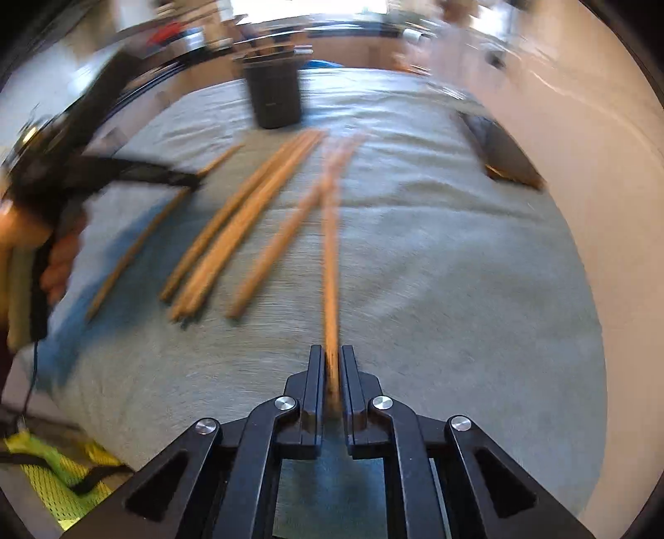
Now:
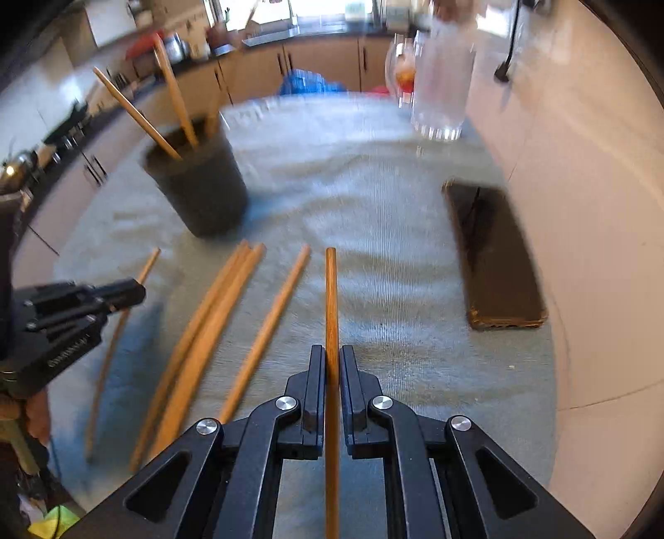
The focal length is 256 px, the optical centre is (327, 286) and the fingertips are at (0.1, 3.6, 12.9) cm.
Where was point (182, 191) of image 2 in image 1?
[261, 82]
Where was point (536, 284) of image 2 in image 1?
[533, 166]
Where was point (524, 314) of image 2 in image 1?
[529, 174]
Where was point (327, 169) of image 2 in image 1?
[367, 100]
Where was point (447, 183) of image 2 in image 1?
[460, 112]
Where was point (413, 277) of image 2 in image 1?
[442, 149]
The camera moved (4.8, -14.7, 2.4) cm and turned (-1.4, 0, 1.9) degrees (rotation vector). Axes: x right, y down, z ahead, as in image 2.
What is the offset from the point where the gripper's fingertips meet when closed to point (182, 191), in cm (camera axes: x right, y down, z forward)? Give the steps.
Same point in image 1: (261, 82)
Lens distortion: too large to triangulate
Depth ≈ 17.7 cm
Right of the camera ≈ -12.0 cm
Down from the camera ≈ -7.9 cm
Offset = (right, down, depth) − fingertips = (-12.0, -7.9, 17.7) − (0.1, 3.6, 12.9) = (-12.1, -11.5, 4.8) cm
Between the fingers? no
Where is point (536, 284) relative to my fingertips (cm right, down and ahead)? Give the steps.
Same point in image 1: (533, 166)
Lens distortion: too large to triangulate
Depth ≈ 16.8 cm
Right of the camera ≈ 18.4 cm
Down from the camera ≈ -0.2 cm
Offset = (right, down, depth) − fingertips = (18.4, -0.2, 16.8) − (0.1, 3.6, 12.9) = (18.3, -3.8, 3.9) cm
Between the fingers? no
